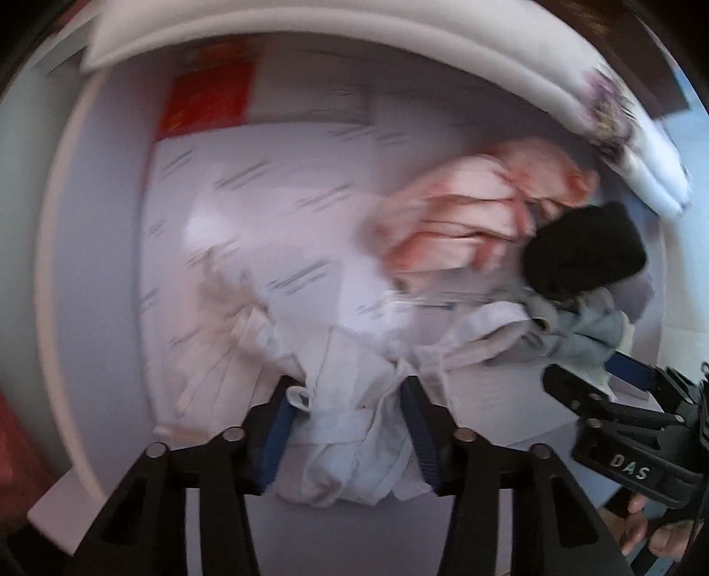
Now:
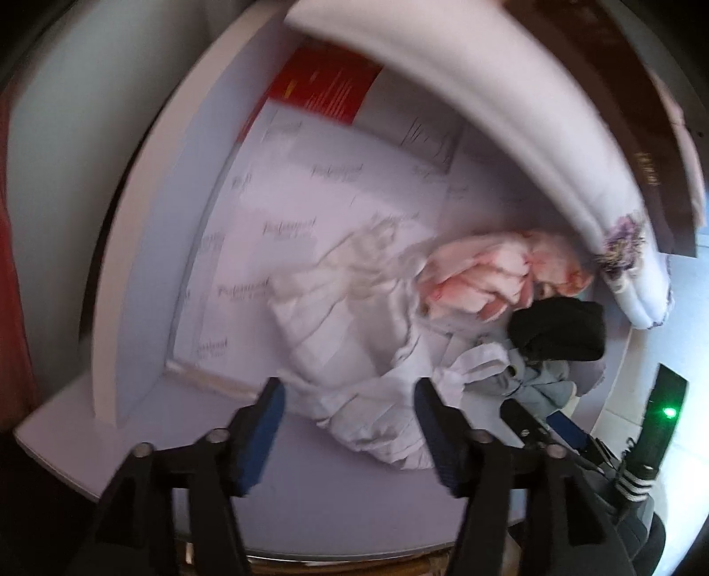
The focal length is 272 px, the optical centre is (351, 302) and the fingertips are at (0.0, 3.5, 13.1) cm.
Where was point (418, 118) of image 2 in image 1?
[317, 82]
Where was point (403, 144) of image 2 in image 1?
[308, 115]
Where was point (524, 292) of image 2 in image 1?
[520, 220]
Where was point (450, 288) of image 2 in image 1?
[417, 248]
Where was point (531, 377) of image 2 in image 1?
[570, 323]
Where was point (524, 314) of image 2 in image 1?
[534, 248]
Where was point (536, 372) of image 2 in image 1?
[574, 315]
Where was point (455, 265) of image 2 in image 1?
[404, 215]
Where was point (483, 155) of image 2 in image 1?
[407, 90]
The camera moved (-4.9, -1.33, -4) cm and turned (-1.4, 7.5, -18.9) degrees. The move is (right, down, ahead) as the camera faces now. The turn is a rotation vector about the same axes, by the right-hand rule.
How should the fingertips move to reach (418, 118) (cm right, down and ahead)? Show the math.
Match in image 1: (317, 82)
Lens distortion: too large to triangulate
Estimated depth ≈ 19.0 cm
Right of the camera ≈ 5.8 cm
Down from the camera ≈ -15.9 cm
From the fingertips = (right, down, depth) - fingertips = (5.8, -15.9, 19.0) - (0.0, 3.5, 13.1) = (5.8, -19.4, 5.9) cm
If I closed now, would that point be between the fingertips? no
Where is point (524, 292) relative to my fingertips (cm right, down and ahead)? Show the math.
Match in image 1: (520, 220)
Lens distortion: too large to triangulate
Estimated depth ≈ 21.0 cm
Right of the camera ≈ 15.7 cm
Down from the camera ≈ -0.9 cm
From the fingertips = (right, down, depth) - fingertips = (15.7, -0.9, 21.0) - (0.0, 3.5, 13.1) = (15.7, -4.4, 7.9) cm
If I closed now, would that point be between the fingertips? no
